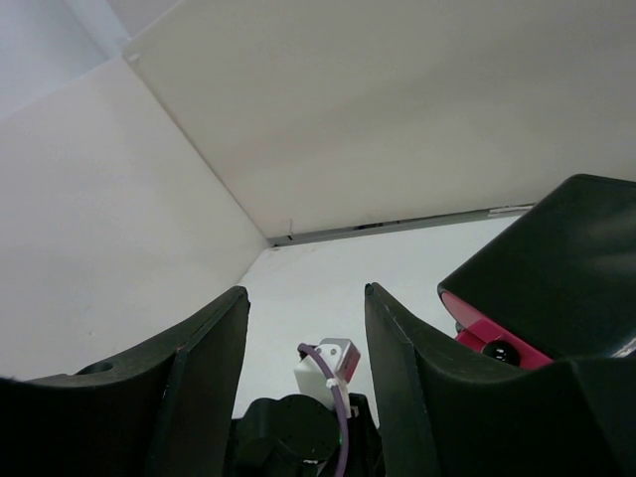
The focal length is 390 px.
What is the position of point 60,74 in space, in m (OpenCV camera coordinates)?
(-0.544, -0.351, 0.813)

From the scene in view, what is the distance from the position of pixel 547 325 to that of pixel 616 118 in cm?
43.3

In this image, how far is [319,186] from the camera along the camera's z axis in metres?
0.892

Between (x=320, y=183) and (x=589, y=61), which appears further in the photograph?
(x=320, y=183)

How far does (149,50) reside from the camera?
82.5 centimetres

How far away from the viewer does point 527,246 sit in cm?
35.9

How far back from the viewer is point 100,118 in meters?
0.806

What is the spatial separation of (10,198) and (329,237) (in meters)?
0.635

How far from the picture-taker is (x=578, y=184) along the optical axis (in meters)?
0.388

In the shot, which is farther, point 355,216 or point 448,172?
point 355,216

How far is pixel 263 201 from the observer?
3.312 feet

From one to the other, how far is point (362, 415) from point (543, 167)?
1.673 ft

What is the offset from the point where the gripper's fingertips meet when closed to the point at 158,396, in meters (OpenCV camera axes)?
(-0.022, 0.007, -0.083)

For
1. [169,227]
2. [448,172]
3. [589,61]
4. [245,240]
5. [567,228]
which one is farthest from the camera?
[245,240]

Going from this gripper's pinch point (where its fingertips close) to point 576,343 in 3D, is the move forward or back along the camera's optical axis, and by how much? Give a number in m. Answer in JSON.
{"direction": "forward", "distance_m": 0.115}

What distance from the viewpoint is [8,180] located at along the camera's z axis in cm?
67.8

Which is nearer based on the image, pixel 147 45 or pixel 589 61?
pixel 589 61

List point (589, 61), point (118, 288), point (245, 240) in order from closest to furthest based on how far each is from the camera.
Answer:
1. point (589, 61)
2. point (118, 288)
3. point (245, 240)

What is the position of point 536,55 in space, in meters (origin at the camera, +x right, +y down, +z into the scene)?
(0.301, -0.259, 0.541)

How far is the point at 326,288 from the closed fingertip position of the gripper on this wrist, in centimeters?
65.1

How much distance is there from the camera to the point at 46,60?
2.615 feet

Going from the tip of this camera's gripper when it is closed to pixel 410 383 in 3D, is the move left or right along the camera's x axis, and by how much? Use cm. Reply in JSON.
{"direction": "right", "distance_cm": 2.2}

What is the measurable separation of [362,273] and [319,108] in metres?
0.330

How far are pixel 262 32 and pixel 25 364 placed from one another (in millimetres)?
714

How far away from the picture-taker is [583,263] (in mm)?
311

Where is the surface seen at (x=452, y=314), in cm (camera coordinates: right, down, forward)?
(13.4, 7.4, 39.7)

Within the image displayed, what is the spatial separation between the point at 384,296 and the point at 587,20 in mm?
569
